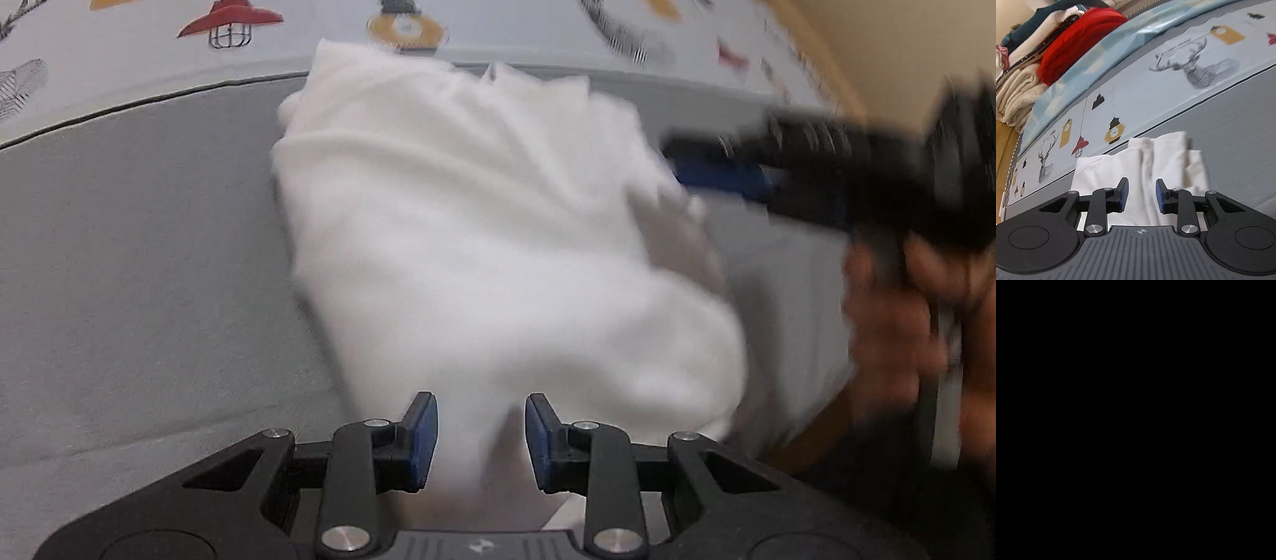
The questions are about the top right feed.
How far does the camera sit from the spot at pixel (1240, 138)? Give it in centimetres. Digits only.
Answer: 20.4
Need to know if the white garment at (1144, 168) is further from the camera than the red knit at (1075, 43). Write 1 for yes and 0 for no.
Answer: 0
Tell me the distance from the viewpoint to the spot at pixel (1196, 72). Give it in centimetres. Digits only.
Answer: 32.3
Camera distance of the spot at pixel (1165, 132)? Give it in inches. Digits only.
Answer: 11.6
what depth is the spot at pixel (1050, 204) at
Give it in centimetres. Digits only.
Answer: 7.4
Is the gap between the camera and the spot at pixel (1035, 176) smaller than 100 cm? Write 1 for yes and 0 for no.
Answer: 1
